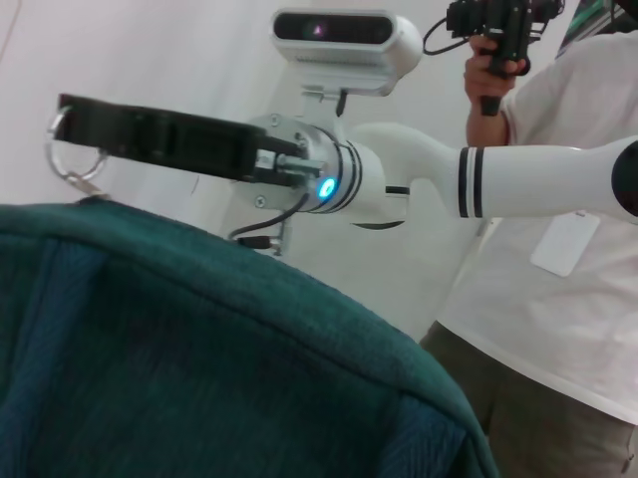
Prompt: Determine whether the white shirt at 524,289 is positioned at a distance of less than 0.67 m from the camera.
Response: No

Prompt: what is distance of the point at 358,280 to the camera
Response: ~175.8 cm

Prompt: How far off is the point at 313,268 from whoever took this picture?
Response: ~174.6 cm

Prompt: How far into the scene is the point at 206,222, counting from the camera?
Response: ~158.0 cm

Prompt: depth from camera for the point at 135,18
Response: ~79.9 cm

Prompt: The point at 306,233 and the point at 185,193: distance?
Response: ~50.2 cm

